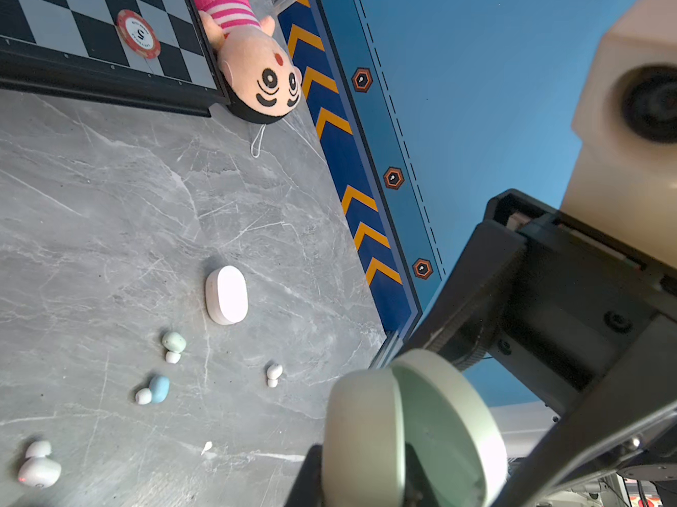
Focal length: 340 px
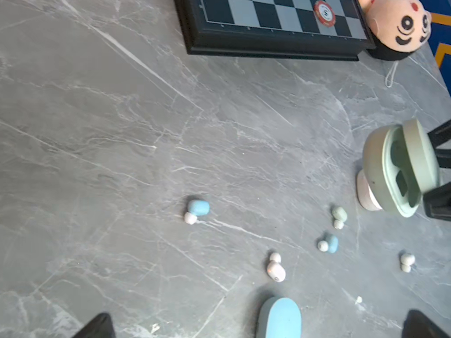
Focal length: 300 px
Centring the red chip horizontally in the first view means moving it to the right.
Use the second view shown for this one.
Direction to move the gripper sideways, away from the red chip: left.
